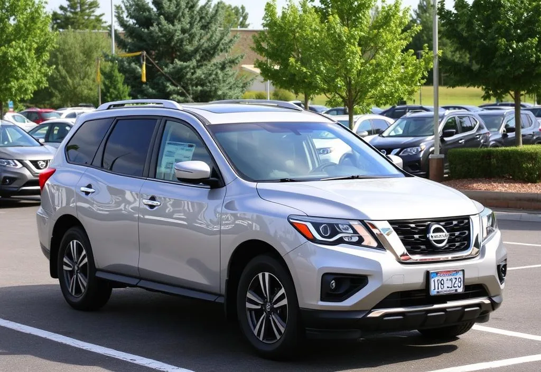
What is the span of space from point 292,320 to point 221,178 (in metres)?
1.34

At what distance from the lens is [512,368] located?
6383 mm

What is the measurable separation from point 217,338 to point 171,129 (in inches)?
68.5

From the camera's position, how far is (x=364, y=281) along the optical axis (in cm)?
613

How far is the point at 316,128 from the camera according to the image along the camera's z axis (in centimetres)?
792

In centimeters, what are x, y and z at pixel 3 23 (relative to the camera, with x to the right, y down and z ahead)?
(-1118, -680, 4019)

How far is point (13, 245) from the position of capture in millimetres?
13469

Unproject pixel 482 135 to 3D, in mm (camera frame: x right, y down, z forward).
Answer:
(5380, -1296, 24406)

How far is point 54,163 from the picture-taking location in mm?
9297

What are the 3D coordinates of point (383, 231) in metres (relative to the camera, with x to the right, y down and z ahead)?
(0.73, 0.29, 6.19)

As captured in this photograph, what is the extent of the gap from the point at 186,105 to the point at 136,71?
41.9 metres

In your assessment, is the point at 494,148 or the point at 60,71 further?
the point at 60,71

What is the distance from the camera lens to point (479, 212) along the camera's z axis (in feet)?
22.0

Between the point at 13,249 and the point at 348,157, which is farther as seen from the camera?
the point at 13,249

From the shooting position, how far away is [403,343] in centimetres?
723

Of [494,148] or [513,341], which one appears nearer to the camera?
[513,341]

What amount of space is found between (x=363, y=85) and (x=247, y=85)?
27.4 m

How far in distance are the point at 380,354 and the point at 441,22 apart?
16673 millimetres

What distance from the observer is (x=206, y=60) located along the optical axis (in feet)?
168

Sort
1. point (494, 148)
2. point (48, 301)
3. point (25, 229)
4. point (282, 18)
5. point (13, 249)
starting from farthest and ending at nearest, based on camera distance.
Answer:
point (282, 18) > point (494, 148) > point (25, 229) > point (13, 249) > point (48, 301)

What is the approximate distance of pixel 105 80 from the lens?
2218 inches

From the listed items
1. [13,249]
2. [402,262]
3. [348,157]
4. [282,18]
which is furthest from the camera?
[282,18]

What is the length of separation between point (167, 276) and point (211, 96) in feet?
143
